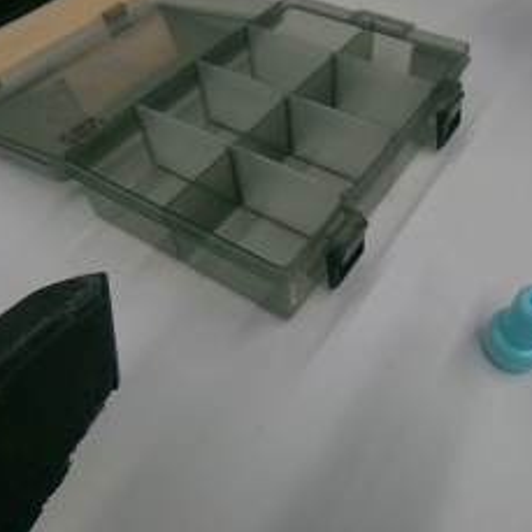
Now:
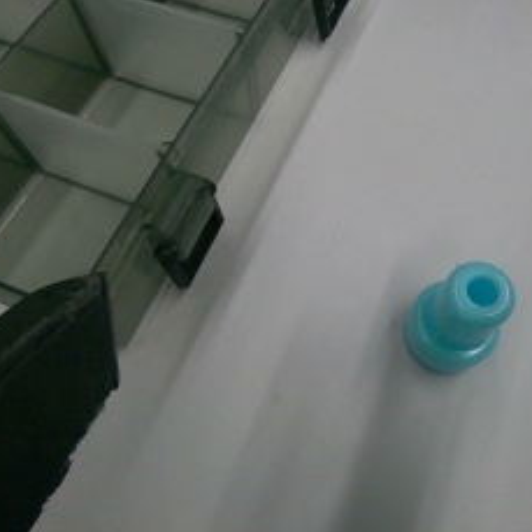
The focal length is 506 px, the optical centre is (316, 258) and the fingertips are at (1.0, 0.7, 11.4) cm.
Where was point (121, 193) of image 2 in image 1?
[298, 227]
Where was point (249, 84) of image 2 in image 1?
[390, 169]
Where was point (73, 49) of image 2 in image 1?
[276, 135]
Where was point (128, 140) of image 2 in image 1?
[318, 184]
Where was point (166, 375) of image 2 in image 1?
[314, 343]
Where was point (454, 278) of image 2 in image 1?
[523, 291]
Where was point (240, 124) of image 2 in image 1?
[379, 194]
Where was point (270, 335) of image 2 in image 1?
[388, 329]
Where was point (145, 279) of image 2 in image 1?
[307, 278]
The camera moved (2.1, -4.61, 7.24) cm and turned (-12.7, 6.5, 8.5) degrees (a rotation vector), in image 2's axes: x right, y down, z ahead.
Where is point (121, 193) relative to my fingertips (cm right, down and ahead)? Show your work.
Same point in image 1: (298, 227)
Lens distortion: small
With the camera's turn undone = (298, 227) rotated by (12.7, -6.5, -8.5) degrees = (225, 118)
Disparity in x = 225 - 121 = 104 px
Pixels from centre = 225 - 316 = -91 px
Depth = (focal length × move right - pixels from centre × move ahead) / disparity = (506 × 2.1 - (-91) × 7.24) / 104 = (1062.6 - (-658.84)) / 104 = 1721.44 / 104 = 16.6 cm
Right of the camera = (x - centre x) × depth / focal length = (121 - 316) × 16.6 / 506 = -6.4 cm
Down from the camera = (y - centre y) × depth / focal length = (193 - 258) × 16.6 / 506 = -2.1 cm
Offset = (right, down, depth) - fingertips = (-6.4, -2.1, 16.6) - (1.0, 0.7, 11.4) = (-7.4, -2.8, 5.2) cm
Is that point where the fingertips would close? no
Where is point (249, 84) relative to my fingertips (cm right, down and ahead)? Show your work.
Same point in image 1: (390, 169)
Lens distortion: small
With the camera's turn undone = (390, 169) rotated by (12.7, -6.5, -8.5) degrees = (312, 42)
Disparity in x = 312 - 249 = 63 px
Pixels from centre = 312 - 316 = -4 px
Depth = (focal length × move right - pixels from centre × move ahead) / disparity = (506 × 2.1 - (-4) × 7.24) / 63 = (1062.6 - (-28.96)) / 63 = 1091.56 / 63 = 17.3 cm
Right of the camera = (x - centre x) × depth / focal length = (249 - 316) × 17.3 / 506 = -2.3 cm
Down from the camera = (y - centre y) × depth / focal length = (84 - 258) × 17.3 / 506 = -5.9 cm
Offset = (right, down, depth) - fingertips = (-2.3, -5.9, 17.3) - (1.0, 0.7, 11.4) = (-3.3, -6.6, 5.9) cm
Is that point where the fingertips would close? no
